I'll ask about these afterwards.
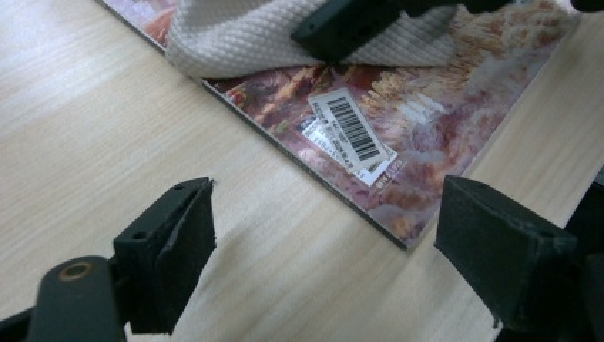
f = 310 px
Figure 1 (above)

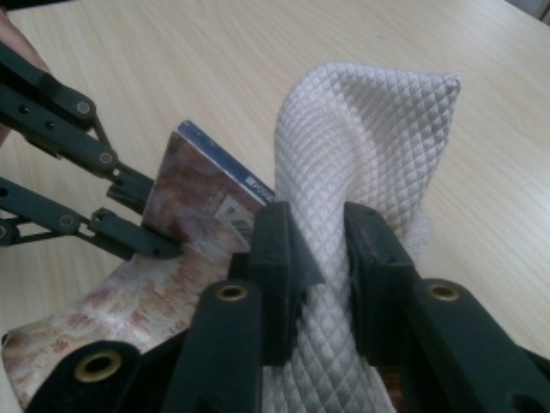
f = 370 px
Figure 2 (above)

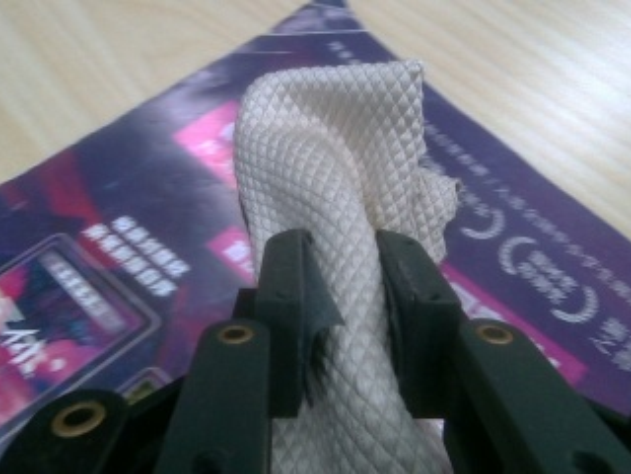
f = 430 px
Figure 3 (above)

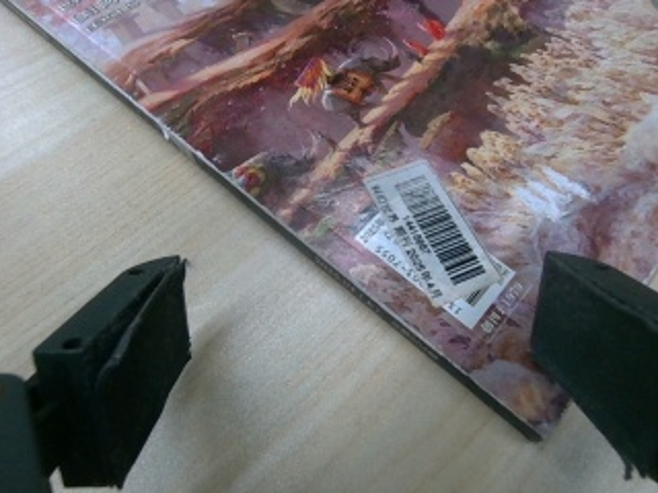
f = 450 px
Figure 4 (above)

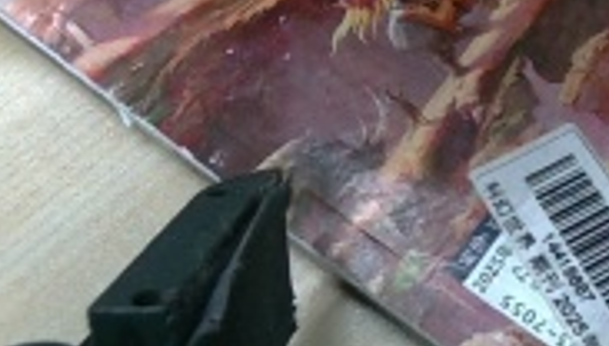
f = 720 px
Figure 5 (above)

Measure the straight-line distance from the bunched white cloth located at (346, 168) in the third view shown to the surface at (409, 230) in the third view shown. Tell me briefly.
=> 2.1 cm or so.
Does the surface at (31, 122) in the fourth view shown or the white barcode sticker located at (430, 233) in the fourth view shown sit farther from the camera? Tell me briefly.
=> The surface at (31, 122) in the fourth view shown lies farther out.
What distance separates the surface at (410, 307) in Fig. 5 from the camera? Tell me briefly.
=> The surface at (410, 307) in Fig. 5 sits about 11.0 cm away.
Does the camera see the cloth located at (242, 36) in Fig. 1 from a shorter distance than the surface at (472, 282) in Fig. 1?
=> no
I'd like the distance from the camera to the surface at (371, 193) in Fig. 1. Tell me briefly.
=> Estimated at 11.8 cm.
